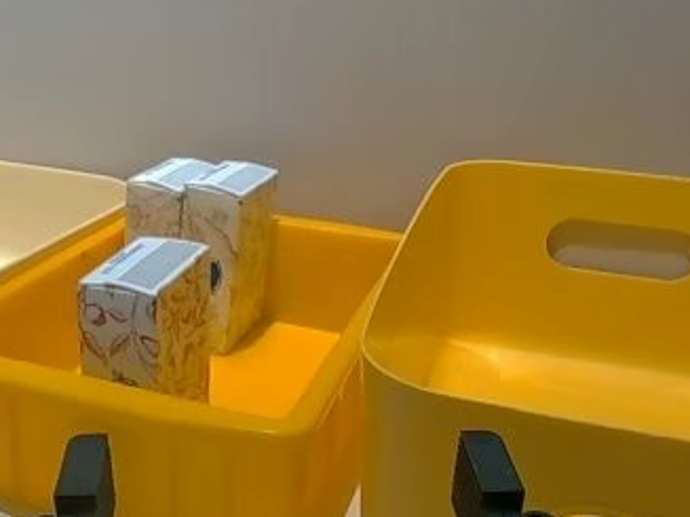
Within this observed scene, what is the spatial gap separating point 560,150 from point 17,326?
0.313 m

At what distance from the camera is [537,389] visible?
48.4 centimetres

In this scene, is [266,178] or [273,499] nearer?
[273,499]

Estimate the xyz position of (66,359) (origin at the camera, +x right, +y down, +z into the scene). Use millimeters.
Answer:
(-151, 55, 435)

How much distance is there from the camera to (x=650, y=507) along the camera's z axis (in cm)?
22.4

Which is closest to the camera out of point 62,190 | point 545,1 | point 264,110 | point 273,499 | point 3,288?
point 273,499

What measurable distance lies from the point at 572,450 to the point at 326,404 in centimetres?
10.9

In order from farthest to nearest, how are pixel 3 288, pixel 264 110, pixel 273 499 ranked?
pixel 264 110, pixel 3 288, pixel 273 499

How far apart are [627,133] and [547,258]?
0.080 meters

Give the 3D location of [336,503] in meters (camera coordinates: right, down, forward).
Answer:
(-0.004, 0.105, 0.353)

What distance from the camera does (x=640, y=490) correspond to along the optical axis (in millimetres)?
223

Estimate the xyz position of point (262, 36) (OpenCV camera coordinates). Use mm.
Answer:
(-51, -135, 510)

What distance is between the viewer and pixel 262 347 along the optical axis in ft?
1.642

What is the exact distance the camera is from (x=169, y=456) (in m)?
0.306

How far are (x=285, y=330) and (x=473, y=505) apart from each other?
366 millimetres

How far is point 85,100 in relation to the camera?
0.551 meters

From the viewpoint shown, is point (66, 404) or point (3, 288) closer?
point (66, 404)

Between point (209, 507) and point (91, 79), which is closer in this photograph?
point (209, 507)

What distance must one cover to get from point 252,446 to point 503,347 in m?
0.248

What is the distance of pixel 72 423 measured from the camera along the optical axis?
12.22 inches

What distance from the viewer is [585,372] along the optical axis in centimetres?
50.1

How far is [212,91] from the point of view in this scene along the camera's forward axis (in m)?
0.528
